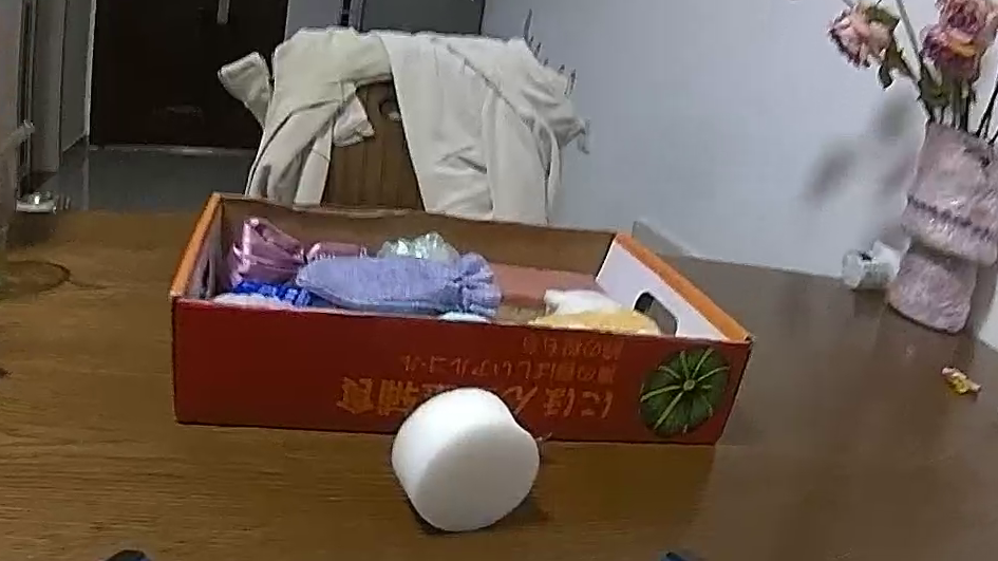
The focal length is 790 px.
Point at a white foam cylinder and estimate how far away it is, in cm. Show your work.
Location: (465, 460)
Opposite edges: (417, 406), (507, 514)
Size in pixels = √((507 - 417)² + (514 - 406)²) = 141 px
Actual size ≈ 6.5 cm
Distance from the camera = focal length · actual size / size in pixels = 790 · 6.5 / 141 = 36.4 cm
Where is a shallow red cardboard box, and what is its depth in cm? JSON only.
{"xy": [305, 371], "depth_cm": 40.2}
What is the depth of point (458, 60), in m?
1.257
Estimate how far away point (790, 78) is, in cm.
119.6
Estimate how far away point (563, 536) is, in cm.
36.1
